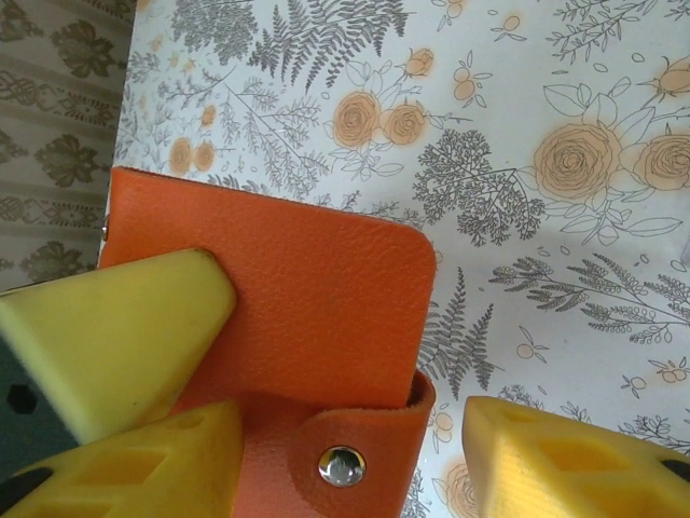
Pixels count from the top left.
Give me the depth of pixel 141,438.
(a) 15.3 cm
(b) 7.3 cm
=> b
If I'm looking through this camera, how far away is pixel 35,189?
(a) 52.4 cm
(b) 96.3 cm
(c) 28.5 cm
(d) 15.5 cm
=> a
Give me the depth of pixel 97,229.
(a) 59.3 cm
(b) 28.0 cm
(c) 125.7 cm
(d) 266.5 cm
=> a
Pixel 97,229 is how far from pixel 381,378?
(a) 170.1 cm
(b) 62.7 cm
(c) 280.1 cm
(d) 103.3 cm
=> b
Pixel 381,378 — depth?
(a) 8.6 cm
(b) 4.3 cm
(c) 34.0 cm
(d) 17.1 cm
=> a
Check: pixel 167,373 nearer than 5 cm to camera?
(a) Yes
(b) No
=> b
